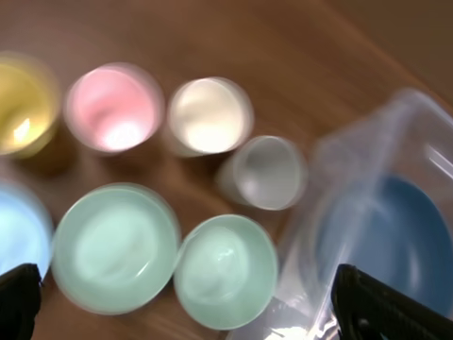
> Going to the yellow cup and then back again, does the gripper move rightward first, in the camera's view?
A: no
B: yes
A
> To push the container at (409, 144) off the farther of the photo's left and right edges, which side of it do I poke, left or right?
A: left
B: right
B
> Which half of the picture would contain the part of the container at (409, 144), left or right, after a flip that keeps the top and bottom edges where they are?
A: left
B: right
A
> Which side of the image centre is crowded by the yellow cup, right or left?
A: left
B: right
A
